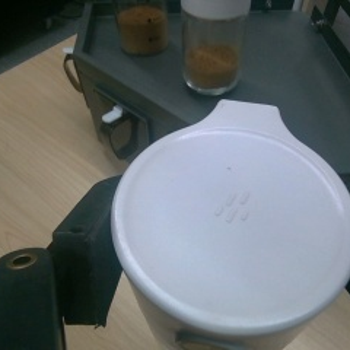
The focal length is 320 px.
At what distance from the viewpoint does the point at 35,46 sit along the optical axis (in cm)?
175.8

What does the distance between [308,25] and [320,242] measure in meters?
0.461

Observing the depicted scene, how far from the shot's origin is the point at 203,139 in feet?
0.310

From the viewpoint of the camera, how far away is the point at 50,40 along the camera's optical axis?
70.36 inches

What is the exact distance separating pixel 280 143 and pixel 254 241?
0.033 m

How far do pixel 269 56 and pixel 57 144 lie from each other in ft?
1.133

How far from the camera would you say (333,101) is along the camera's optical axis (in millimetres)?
344

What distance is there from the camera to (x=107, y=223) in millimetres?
83

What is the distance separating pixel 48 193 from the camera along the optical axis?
0.463 metres

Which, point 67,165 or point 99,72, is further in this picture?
point 67,165

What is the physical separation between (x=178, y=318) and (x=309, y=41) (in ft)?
1.468

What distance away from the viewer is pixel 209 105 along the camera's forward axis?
33.2cm

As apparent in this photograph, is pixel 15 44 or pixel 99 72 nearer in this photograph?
pixel 99 72

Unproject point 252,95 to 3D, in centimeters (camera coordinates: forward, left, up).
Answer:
(35.1, -8.8, 8.9)

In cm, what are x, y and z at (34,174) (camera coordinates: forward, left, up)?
(48.4, 20.7, 0.1)

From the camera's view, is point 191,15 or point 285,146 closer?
point 285,146

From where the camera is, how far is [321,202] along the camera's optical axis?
0.079m

